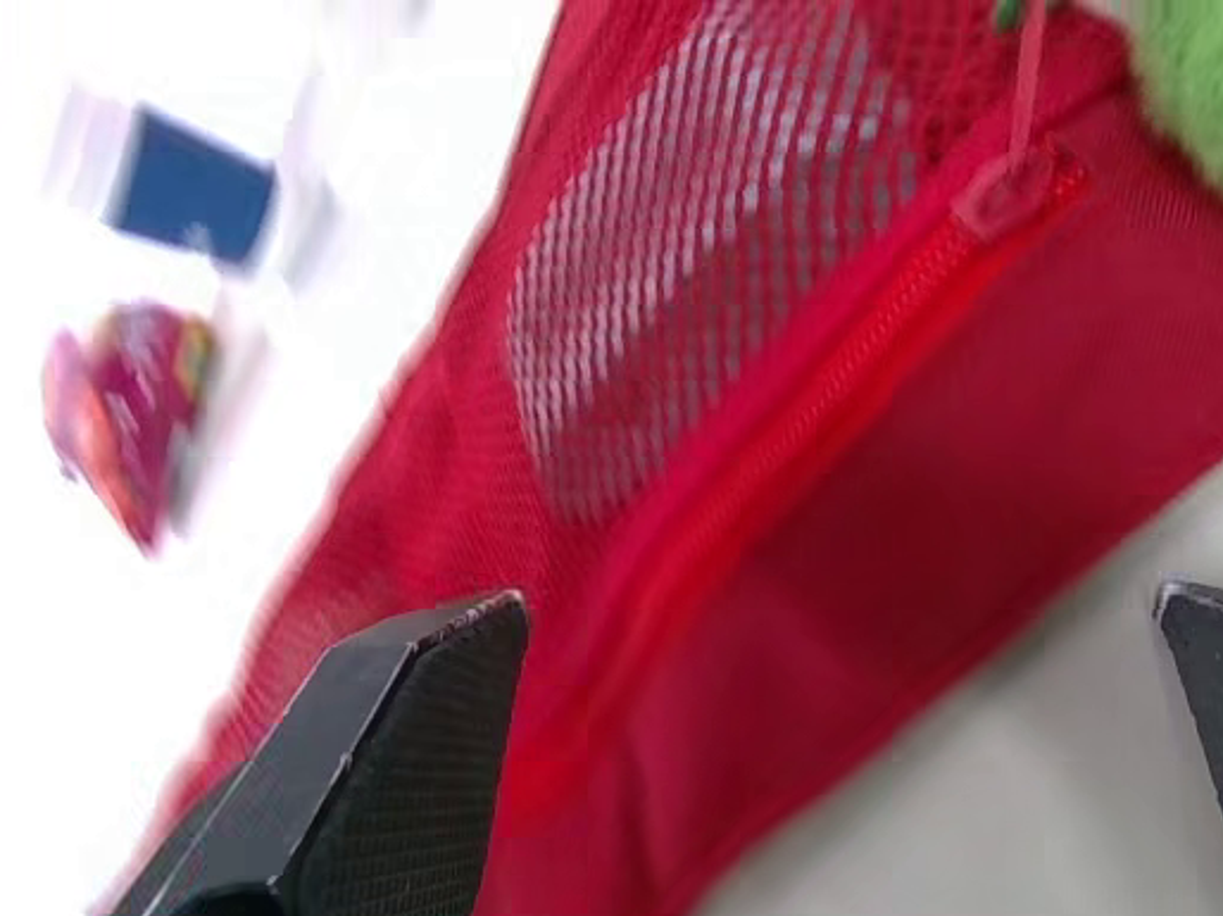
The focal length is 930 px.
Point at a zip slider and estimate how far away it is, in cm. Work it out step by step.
Location: (1002, 196)
Endpoints: (968, 230), (1050, 148)
Span in the image = √((1050 - 968)² + (230 - 148)²) = 116 px
True span ≈ 1.2 cm
Distance = focal length · true span / span in the image = 930 · 1.2 / 116 = 9.6 cm
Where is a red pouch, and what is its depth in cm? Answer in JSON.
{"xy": [795, 386], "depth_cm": 10.6}
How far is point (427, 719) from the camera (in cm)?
7.2
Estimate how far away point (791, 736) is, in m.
0.11
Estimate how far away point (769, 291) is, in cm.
12.3
